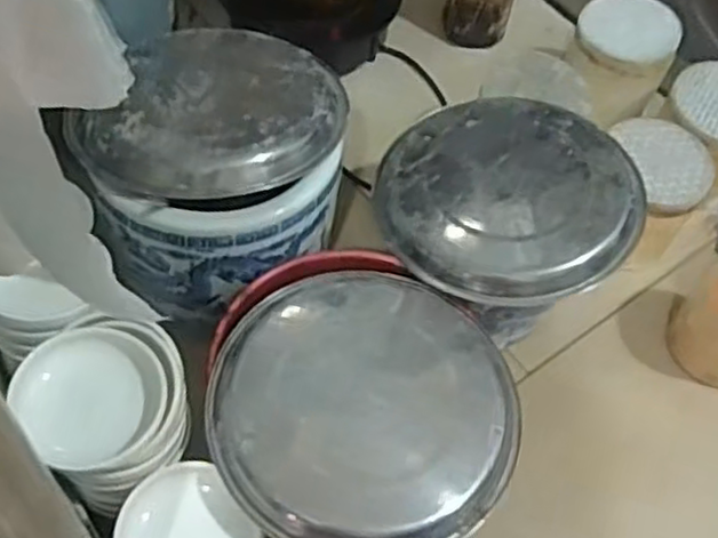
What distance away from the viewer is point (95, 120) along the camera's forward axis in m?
0.570

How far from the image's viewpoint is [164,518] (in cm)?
52.4

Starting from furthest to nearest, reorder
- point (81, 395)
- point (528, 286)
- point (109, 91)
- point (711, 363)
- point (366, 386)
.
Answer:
point (711, 363)
point (528, 286)
point (366, 386)
point (81, 395)
point (109, 91)

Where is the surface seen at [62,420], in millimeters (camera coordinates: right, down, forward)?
(-177, 90, 489)

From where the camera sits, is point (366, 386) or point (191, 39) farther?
point (191, 39)

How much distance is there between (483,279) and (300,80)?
20.3 cm

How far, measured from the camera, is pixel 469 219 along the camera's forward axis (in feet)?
2.042

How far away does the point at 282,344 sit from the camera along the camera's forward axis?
0.549m

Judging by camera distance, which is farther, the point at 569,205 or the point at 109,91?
the point at 569,205

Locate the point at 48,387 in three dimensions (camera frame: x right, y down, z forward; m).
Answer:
(-0.186, 0.071, 0.490)

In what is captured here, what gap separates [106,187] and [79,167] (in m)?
0.028

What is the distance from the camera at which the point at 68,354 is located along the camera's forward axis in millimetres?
498

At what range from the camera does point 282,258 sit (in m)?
0.606

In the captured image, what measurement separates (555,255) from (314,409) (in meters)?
0.214

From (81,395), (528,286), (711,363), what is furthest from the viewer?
(711,363)

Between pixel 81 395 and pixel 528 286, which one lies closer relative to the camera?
pixel 81 395

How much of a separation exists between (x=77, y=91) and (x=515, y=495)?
0.517 meters

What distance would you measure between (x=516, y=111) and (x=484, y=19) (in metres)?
0.255

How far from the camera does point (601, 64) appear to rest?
31.51 inches

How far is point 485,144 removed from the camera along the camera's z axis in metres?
0.650

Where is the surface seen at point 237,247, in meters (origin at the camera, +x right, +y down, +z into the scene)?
(-0.085, -0.015, 0.572)

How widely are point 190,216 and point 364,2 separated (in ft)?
1.211

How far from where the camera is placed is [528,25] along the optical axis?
96.7cm
